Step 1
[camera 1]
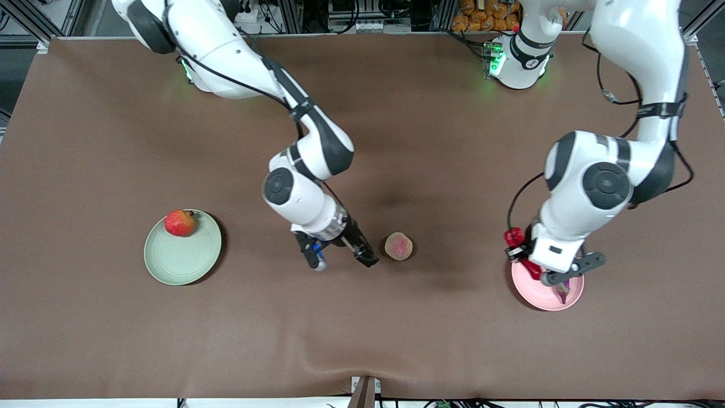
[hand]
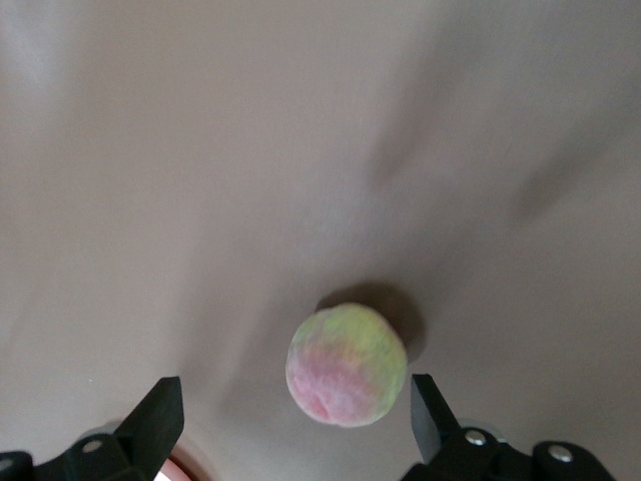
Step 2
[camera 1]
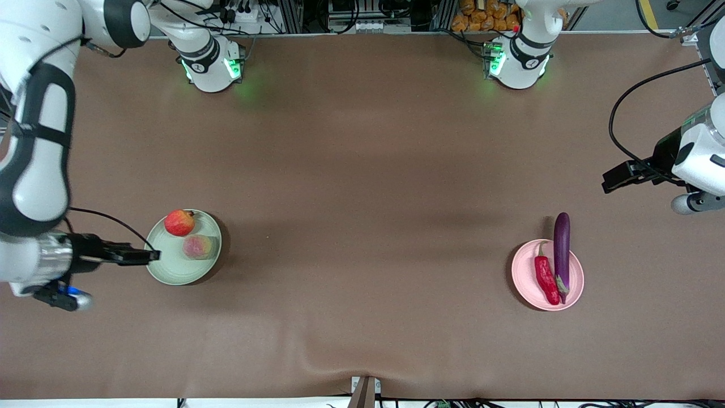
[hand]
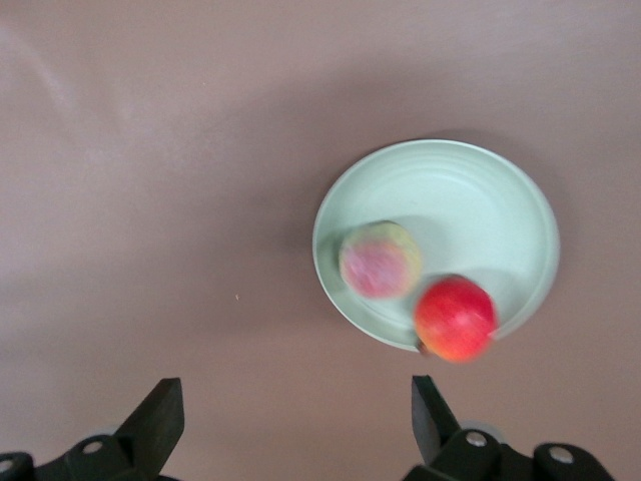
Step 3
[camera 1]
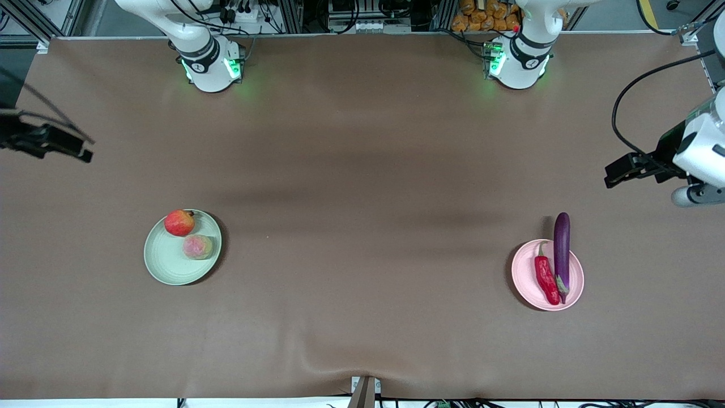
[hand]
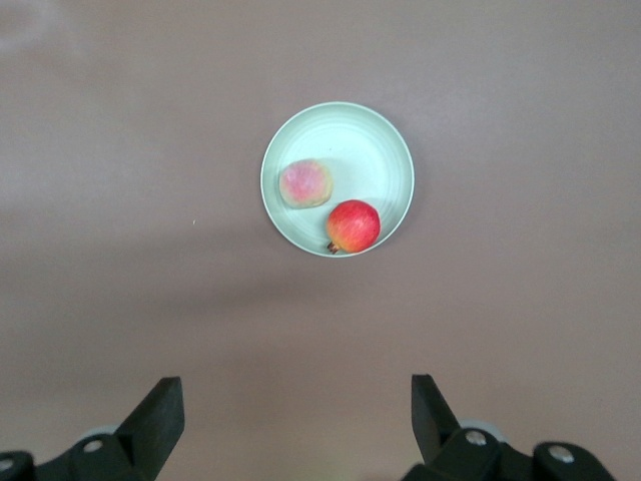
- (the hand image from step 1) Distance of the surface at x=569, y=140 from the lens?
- approx. 18.6 centimetres
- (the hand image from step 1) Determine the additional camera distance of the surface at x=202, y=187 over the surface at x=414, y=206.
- approx. 4.8 centimetres
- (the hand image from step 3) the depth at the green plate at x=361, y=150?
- approx. 57.6 centimetres
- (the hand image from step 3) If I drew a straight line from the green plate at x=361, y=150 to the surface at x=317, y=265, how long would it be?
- approx. 18.9 centimetres
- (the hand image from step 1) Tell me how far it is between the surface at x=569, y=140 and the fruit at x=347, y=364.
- approx. 16.1 centimetres
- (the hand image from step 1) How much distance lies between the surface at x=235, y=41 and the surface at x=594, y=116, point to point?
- approx. 19.3 centimetres
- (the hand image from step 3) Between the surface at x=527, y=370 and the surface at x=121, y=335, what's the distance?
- approx. 68.4 centimetres
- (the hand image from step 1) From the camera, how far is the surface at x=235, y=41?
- approx. 22.5 centimetres
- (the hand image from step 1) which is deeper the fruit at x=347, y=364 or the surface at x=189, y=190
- the surface at x=189, y=190
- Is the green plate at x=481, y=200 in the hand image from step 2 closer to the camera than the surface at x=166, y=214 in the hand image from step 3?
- yes
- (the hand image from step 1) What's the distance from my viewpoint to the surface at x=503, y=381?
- approx. 25.1 centimetres
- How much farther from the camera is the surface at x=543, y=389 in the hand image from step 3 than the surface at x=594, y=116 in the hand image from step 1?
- 44.8 centimetres
